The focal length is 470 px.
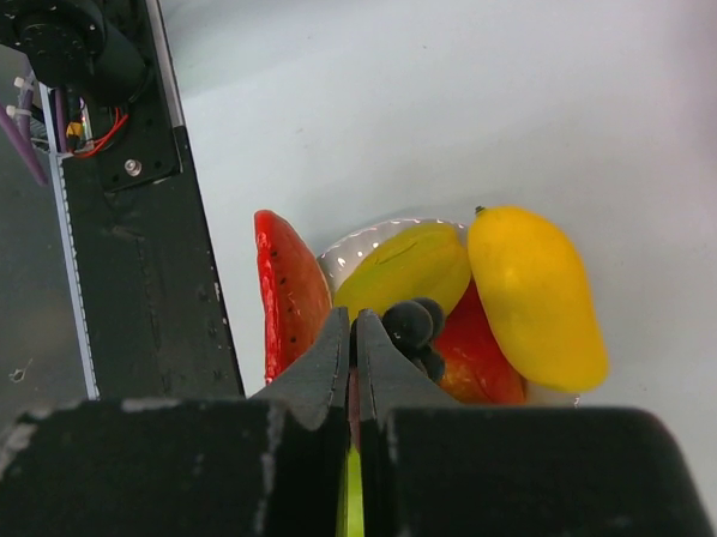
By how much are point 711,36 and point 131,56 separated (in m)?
0.46

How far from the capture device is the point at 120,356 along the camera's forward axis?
0.38m

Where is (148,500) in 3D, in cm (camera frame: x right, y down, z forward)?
(-1.4, 1.5, 3.0)

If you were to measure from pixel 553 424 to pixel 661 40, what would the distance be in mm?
439

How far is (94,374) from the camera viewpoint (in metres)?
0.38

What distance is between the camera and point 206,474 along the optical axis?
3.1cm

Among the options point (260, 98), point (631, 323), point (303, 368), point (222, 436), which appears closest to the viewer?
point (222, 436)

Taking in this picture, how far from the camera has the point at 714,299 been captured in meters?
0.33

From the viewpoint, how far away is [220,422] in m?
0.03

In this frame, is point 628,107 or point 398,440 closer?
point 398,440

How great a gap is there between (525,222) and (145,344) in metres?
0.30

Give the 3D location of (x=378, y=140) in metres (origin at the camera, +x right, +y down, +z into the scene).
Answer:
(0.016, -0.104, 0.380)

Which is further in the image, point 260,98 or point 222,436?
point 260,98

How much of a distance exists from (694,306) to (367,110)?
286 millimetres

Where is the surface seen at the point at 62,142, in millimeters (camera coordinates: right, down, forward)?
(-268, -115, 420)

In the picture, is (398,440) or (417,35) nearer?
(398,440)

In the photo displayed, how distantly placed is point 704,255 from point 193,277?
0.39m

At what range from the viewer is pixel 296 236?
29.5cm

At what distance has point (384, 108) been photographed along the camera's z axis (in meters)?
0.38

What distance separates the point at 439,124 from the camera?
0.38 metres

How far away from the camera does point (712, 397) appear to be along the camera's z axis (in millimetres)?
322

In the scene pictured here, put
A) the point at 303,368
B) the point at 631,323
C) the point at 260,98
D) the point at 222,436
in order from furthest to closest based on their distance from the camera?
the point at 260,98 → the point at 631,323 → the point at 303,368 → the point at 222,436

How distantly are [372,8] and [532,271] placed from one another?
27.6cm
